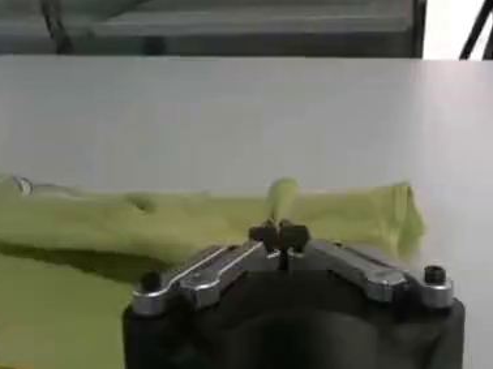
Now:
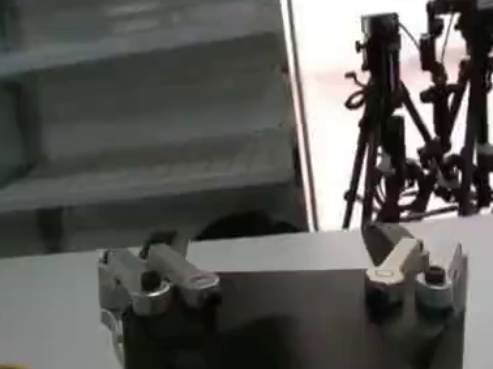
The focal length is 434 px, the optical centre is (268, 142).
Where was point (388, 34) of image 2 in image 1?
out of view
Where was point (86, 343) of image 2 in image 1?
[231, 119]
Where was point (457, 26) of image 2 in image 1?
out of view
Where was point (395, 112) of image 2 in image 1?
out of view
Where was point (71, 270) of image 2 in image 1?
[204, 70]
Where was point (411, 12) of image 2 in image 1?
out of view
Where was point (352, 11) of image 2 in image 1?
out of view
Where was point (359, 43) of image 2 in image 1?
out of view
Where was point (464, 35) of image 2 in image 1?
out of view
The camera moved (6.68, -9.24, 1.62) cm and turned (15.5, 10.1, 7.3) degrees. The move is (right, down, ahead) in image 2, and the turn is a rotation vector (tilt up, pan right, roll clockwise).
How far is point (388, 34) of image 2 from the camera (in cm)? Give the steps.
Same point in image 1: out of view, so can't triangulate
Depth ~ 99.7 cm
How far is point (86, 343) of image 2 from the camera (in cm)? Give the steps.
Same point in image 1: (231, 119)
Lens distortion: small
With the camera's turn undone = (231, 119) rotated by (-15.5, -10.1, -7.3) degrees = (155, 249)
Disparity in y = 249 - 343 = -94 px
Pixels from centre = 249 - 142 = 107 px
Depth = (focal length * move down - pixels from centre * move ahead) / disparity = (434 * (-9.24) - 107 * 1.62) / (-94) = (-4010.16 - 173.34) / (-94) = -4183.5 / (-94) = 44.5 cm
